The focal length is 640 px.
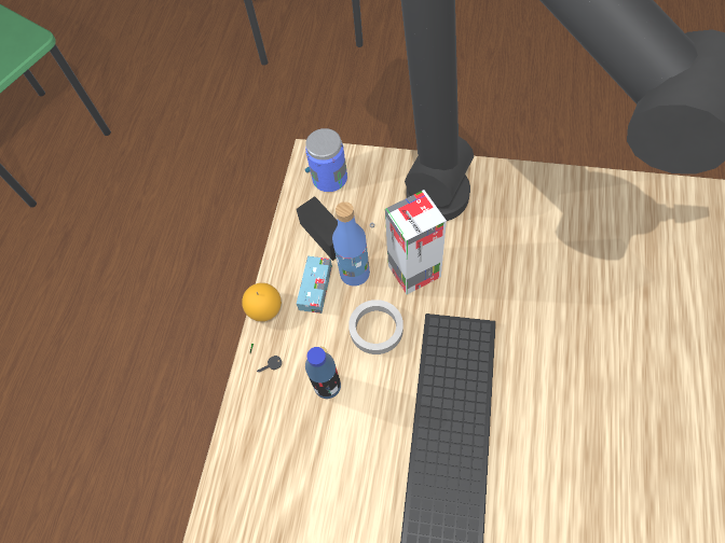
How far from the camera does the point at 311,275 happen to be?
1.236 metres

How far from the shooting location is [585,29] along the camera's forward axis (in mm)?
674

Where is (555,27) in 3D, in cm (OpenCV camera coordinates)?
(73.8, -93.9, 248.2)

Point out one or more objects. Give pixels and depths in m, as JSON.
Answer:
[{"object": "jar", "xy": [326, 159], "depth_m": 1.266}, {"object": "keyboard", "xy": [450, 432], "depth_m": 1.101}, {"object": "block", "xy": [318, 224], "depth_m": 1.258}, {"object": "bottle", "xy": [351, 247], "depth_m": 1.127}]

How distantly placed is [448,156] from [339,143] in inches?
8.88

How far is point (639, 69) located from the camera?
65.8 centimetres

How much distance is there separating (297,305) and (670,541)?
733mm

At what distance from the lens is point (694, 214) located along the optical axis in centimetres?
128.1

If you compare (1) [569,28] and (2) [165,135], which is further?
(2) [165,135]

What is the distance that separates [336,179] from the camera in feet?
4.341

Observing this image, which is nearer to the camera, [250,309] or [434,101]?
[434,101]

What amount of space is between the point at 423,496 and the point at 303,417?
0.815 feet

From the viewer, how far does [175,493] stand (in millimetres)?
1766

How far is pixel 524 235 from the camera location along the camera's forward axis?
1.284 meters

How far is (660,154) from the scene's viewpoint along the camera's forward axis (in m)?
0.683

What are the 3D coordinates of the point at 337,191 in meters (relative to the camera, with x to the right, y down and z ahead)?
(-0.055, -0.171, 1.363)

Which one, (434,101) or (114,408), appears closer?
(434,101)

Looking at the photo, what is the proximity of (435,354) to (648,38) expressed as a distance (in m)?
0.664
